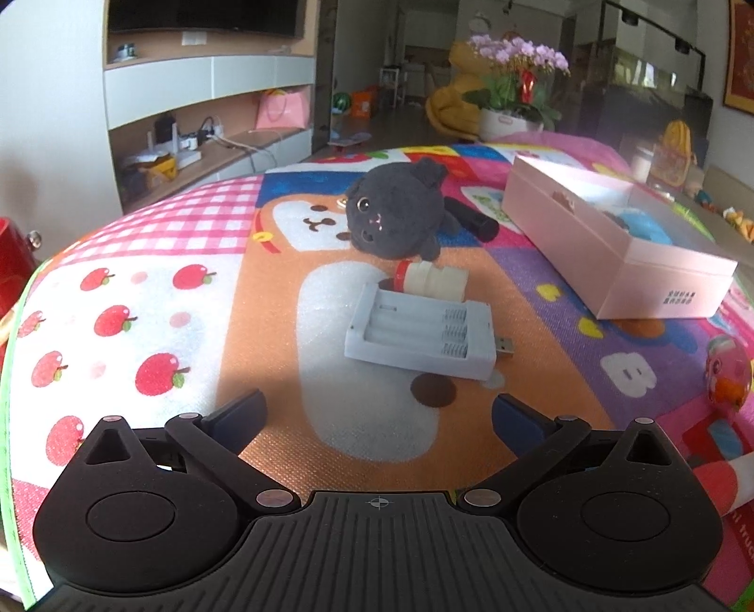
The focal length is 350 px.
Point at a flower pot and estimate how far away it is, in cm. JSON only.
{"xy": [513, 93], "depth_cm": 107.6}
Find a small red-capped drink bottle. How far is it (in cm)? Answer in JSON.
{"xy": [436, 279], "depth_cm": 21.0}
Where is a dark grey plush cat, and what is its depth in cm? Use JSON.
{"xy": [395, 213], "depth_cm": 22.0}
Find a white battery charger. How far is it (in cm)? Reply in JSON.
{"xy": [418, 332], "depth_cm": 18.8}
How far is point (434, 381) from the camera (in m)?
0.17
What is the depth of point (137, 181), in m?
0.98
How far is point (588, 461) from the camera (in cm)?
8.0
